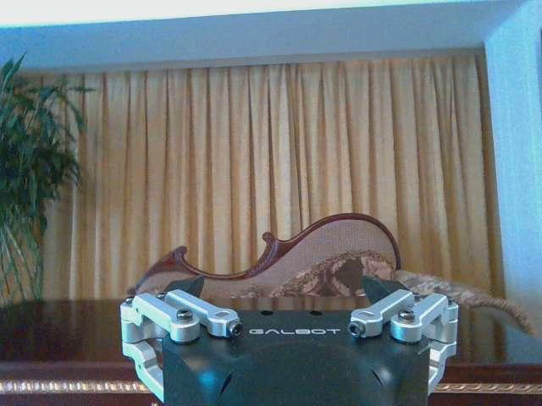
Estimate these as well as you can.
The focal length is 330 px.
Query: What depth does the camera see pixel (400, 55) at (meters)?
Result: 2.66m
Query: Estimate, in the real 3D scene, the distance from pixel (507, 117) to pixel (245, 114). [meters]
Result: 1.83m
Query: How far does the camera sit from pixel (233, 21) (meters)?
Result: 2.03m
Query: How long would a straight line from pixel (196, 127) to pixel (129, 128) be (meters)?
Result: 0.57m
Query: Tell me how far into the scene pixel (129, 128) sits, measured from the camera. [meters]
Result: 2.75m
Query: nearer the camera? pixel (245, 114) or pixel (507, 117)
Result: Pixel (507, 117)
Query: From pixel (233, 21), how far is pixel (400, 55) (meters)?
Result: 1.44m
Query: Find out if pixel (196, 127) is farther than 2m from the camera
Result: Yes
